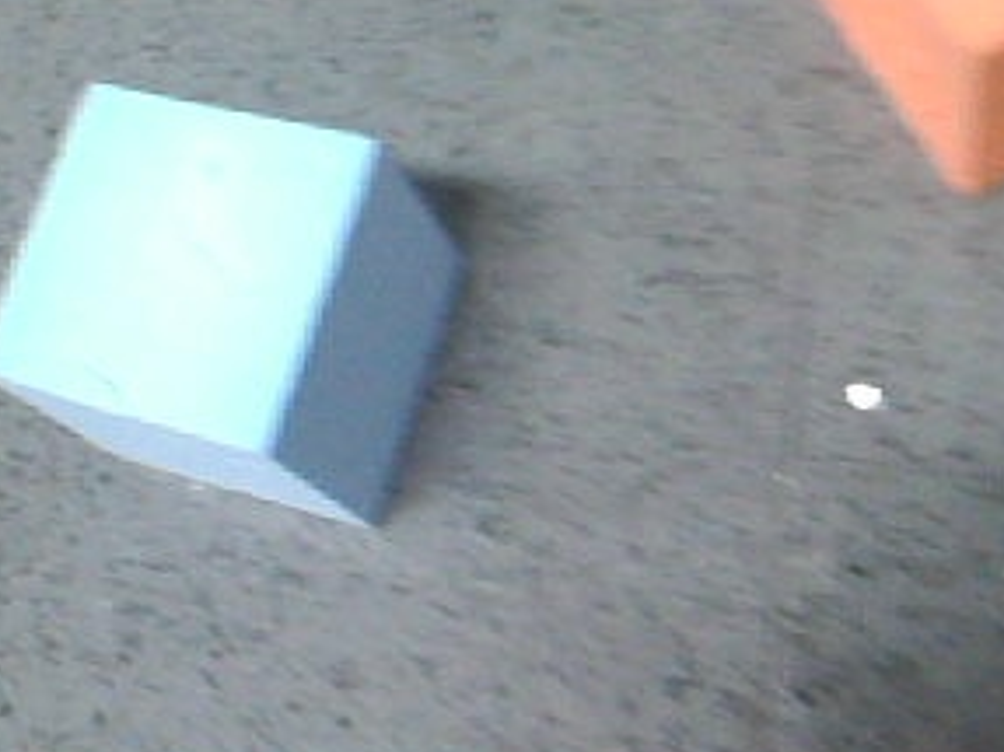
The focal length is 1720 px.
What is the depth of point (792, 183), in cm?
34.5
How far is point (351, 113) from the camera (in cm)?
37.6
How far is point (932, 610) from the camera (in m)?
0.308
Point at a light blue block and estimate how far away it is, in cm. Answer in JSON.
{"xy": [232, 288], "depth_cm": 30.0}
